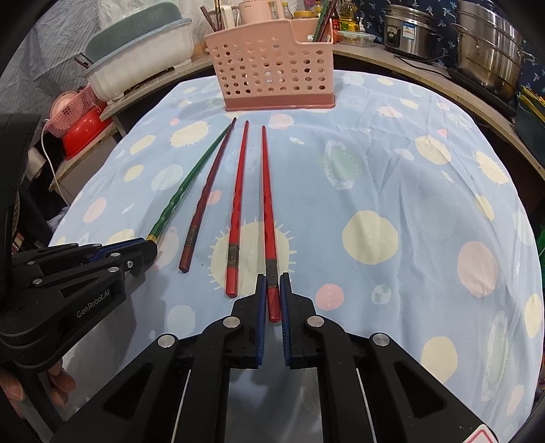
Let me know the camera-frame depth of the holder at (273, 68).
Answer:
Approximately 237 mm.
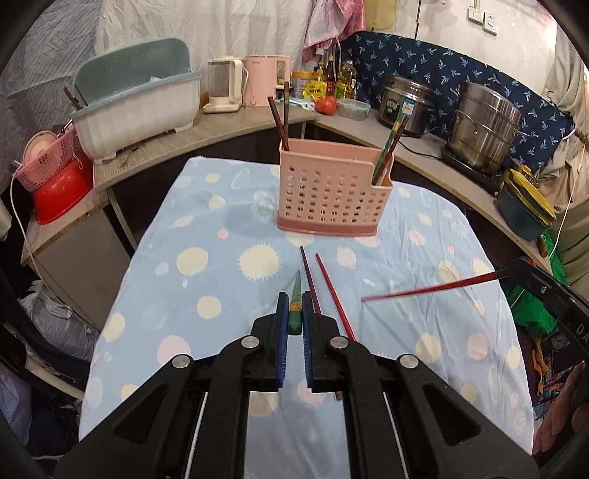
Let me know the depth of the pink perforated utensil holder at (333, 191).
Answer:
Approximately 337 mm.
